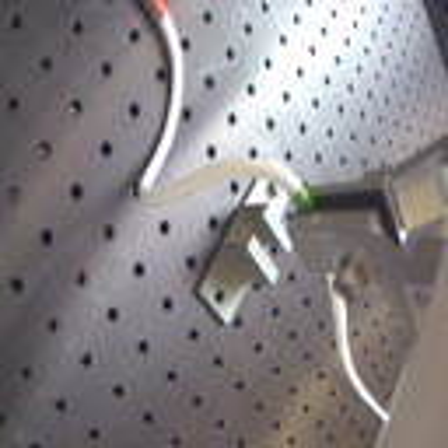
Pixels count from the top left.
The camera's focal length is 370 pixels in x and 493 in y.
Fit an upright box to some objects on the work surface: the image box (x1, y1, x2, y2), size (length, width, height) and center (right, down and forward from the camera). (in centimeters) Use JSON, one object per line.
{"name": "silver metal bracket", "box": [200, 178, 294, 326], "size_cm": [8.2, 3.1, 2.8], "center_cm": [2.1, 0.9, 23.4]}

